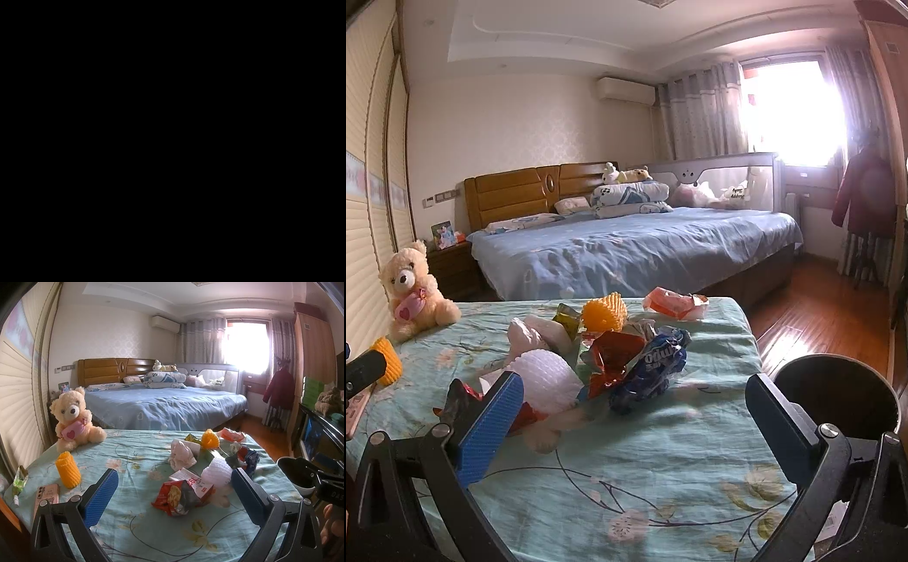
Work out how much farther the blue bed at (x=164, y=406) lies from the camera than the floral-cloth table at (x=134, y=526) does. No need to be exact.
56 cm

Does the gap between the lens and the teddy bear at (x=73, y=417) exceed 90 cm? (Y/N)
N

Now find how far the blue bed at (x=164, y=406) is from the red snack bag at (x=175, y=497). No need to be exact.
58 cm

